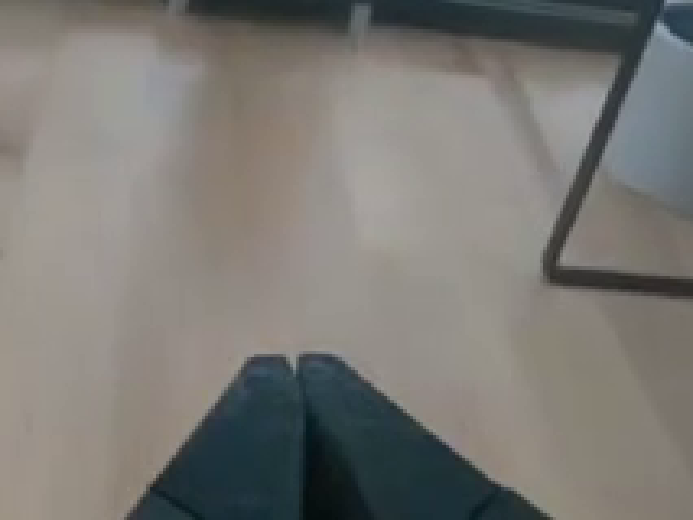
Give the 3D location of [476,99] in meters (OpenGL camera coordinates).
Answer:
(0.066, 0.085, -0.563)

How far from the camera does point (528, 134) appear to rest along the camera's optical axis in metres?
0.54

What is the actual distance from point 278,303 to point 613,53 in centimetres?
35.2

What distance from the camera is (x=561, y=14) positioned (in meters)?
0.64

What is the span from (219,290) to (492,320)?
0.342 feet

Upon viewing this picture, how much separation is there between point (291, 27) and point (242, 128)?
0.13 meters

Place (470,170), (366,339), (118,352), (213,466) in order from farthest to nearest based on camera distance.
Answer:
(470,170)
(366,339)
(118,352)
(213,466)

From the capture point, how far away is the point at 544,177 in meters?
0.51

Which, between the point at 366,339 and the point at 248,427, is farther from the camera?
the point at 366,339

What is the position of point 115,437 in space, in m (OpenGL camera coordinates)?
(-0.071, -0.054, -0.315)

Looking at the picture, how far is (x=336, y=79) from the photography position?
55.2 centimetres

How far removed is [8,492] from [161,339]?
8.4 centimetres

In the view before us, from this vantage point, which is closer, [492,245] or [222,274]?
[222,274]

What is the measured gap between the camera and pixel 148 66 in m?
0.52

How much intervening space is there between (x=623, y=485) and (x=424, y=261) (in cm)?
12.2

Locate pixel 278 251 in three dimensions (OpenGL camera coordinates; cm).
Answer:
(-2.8, 0.3, -41.3)

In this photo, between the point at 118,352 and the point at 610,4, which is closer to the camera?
the point at 118,352

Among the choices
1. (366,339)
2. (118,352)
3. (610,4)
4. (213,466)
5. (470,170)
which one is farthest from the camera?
(610,4)

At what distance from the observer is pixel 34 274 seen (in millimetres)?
369

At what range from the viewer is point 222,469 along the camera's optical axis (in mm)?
77

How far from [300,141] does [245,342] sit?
15.1cm

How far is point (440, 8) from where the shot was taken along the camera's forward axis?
62.9cm

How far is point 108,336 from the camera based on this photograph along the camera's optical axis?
0.35m
